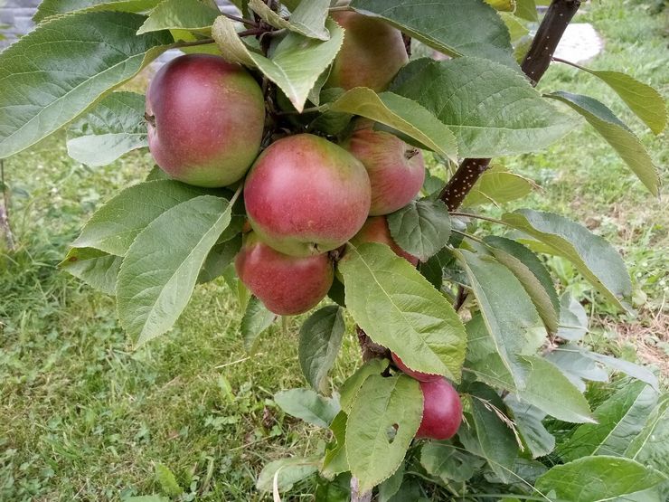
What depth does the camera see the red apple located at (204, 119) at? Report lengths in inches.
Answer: I'd say 19.4 in.
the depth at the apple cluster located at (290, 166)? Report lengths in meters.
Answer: Somewhere near 0.501 m.
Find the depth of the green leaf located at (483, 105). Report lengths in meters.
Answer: Depth: 0.515 m.
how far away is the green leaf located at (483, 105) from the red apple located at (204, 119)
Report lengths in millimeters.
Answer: Somewhere around 160 mm.
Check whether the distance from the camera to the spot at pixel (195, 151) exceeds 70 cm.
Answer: No.
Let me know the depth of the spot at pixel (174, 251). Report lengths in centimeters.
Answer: That's 50.6 cm.
